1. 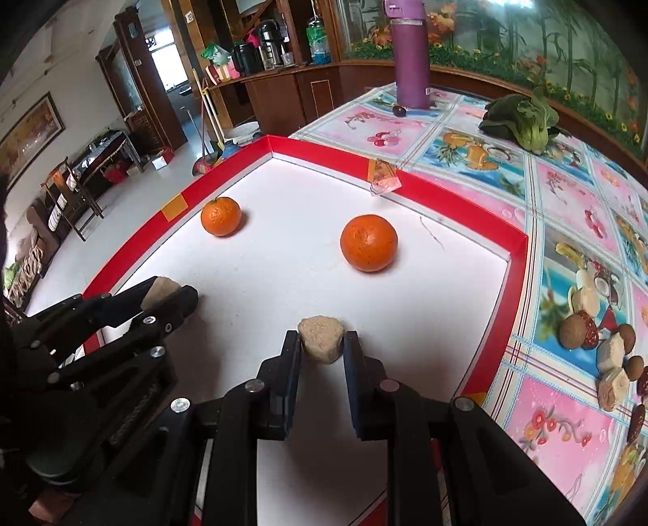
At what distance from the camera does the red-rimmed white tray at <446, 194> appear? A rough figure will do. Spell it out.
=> fifteen centimetres
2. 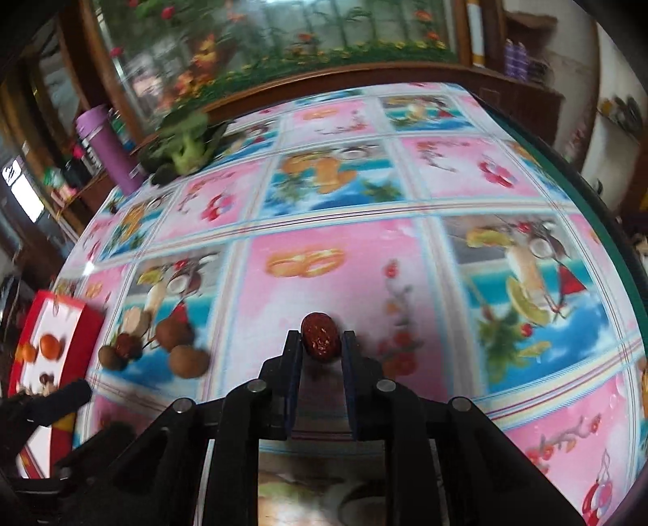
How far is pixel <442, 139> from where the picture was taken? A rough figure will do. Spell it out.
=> twenty-four centimetres
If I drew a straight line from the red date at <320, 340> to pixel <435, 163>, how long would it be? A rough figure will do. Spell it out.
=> twenty centimetres
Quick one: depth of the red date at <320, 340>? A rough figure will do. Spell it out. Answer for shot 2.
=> twelve centimetres
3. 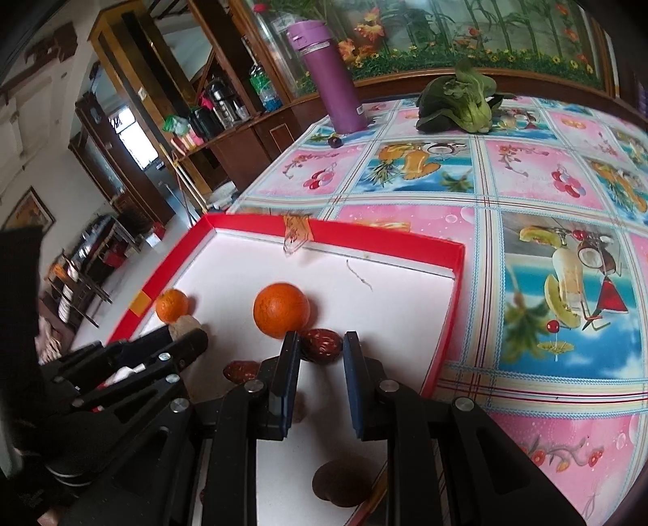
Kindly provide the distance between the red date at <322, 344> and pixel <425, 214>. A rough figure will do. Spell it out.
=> thirteen centimetres
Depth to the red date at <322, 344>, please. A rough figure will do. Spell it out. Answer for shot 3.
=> thirteen centimetres
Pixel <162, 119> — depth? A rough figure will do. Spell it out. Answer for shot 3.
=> one hundred thirty-three centimetres
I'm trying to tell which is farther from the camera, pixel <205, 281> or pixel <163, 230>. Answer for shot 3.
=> pixel <163, 230>
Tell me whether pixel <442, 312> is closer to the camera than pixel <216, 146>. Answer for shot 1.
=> yes
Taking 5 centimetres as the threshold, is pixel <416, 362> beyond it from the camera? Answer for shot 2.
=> yes
